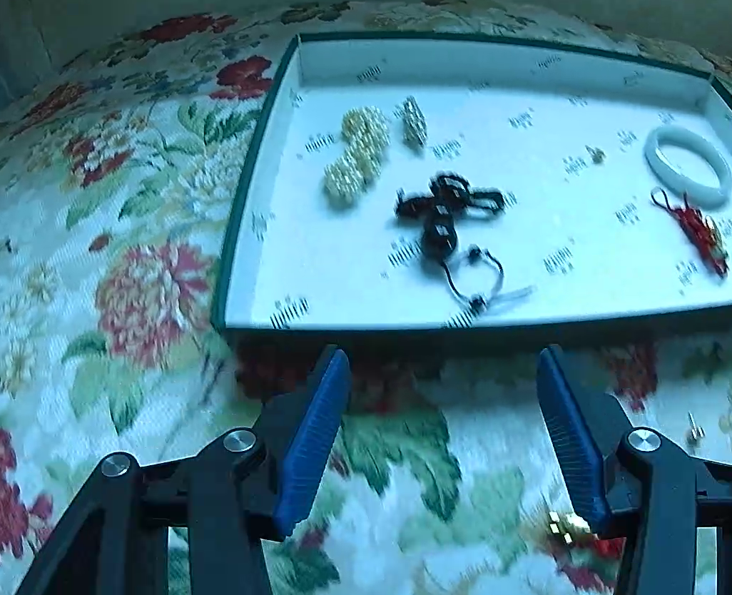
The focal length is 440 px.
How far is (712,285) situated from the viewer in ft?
0.597

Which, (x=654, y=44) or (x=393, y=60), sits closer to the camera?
(x=393, y=60)

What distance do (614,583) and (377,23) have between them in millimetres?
446

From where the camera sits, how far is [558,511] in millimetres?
141

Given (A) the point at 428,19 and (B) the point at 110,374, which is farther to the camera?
(A) the point at 428,19

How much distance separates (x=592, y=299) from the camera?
0.184 m

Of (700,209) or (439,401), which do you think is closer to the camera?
(439,401)

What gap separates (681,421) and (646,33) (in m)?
0.472

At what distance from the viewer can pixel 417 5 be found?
0.371 m

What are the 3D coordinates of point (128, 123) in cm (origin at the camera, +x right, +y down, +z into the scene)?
(-18.0, -11.8, 27.0)

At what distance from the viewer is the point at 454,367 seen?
17.5cm

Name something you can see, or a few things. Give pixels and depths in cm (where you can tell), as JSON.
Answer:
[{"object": "black bead bracelet", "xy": [448, 208]}, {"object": "tiny pin", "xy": [693, 424], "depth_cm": 15.0}, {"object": "white bangle", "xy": [690, 153]}, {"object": "red tassel charm", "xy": [700, 234], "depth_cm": 18.9}]

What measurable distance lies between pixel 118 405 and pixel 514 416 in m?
0.168

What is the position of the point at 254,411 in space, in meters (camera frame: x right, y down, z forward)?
(-0.046, 0.046, 0.169)

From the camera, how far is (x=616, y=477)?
0.207 ft

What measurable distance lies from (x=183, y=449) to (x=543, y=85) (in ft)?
1.024

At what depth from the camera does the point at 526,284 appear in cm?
19.1

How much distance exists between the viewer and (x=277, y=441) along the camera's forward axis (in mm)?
81
